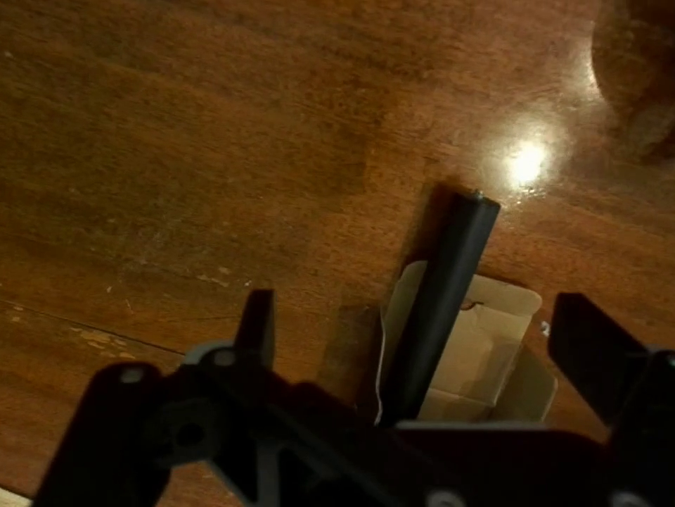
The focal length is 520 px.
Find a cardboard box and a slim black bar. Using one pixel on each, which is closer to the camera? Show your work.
Cardboard box: at (492, 382), depth ≈ 32.7 cm
Slim black bar: at (451, 268), depth ≈ 27.4 cm
Compare the depths: 27.4 < 32.7
Closer: slim black bar
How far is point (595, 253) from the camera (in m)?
0.302
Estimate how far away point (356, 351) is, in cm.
32.9
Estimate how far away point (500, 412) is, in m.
0.322
